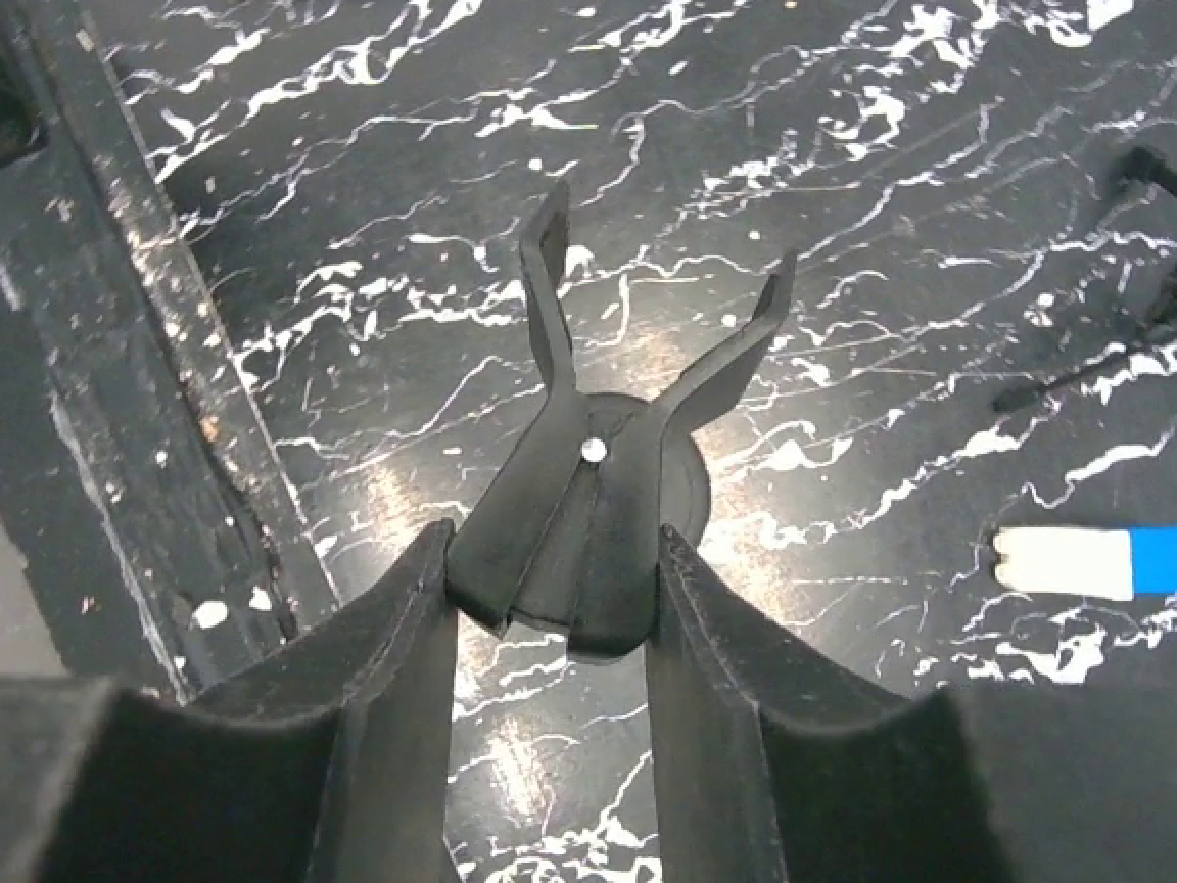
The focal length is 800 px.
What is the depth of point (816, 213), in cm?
43.7
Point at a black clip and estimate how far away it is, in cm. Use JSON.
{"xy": [556, 550], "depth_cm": 13.3}
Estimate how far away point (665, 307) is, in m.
0.436
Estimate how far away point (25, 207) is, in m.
0.448
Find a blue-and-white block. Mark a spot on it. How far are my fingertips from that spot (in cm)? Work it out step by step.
Where the fingertips would meet: at (557, 544), depth ≈ 14.9 cm
Blue-and-white block: at (1102, 563), depth ≈ 38.6 cm
Ahead = object depth - fingertip depth = 38.6 - 14.9 = 23.7 cm
Right of the fingertips ≈ 26.3 cm
Down from the fingertips ≈ 4.1 cm
Distance = √(ahead² + right² + down²) = √(23.7² + 26.3² + 4.1²) = 35.6 cm
